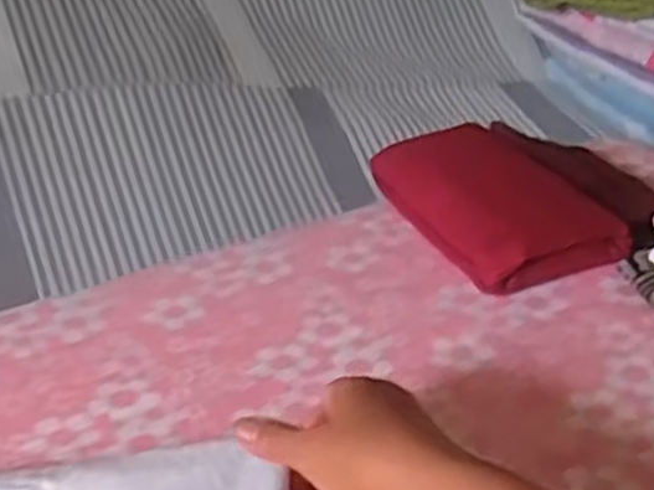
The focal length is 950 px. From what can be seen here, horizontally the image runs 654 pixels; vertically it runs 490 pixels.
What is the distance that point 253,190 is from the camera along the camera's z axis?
4.182ft

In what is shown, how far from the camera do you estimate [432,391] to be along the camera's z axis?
0.621m

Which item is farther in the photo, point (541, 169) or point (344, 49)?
point (344, 49)

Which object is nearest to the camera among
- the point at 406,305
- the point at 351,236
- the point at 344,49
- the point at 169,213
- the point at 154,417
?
the point at 154,417

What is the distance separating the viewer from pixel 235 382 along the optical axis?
64.8 cm

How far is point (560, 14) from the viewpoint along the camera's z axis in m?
1.374

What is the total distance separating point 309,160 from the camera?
4.279 feet

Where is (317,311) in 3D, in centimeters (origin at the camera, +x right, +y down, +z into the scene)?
(-0.6, 5.1, 72.0)

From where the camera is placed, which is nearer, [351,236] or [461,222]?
[461,222]

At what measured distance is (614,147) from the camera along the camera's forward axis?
35.47 inches

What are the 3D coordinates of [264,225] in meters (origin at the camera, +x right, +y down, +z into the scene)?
(-0.077, -0.025, 1.253)

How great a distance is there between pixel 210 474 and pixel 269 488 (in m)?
0.041

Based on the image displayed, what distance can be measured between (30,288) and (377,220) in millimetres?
510

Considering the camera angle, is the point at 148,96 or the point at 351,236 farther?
the point at 148,96

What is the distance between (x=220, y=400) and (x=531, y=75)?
1.021 metres

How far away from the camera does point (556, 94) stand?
146.7 centimetres

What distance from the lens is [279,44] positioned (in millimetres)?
1454

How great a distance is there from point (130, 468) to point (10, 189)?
0.724 metres

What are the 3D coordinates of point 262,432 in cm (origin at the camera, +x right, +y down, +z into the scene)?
(-3.3, 9.8, 50.0)

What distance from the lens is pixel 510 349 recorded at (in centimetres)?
65.2

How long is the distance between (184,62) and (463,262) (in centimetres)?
74.9

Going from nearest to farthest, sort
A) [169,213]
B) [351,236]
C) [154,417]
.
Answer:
[154,417] < [351,236] < [169,213]

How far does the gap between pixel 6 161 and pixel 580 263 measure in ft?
2.539
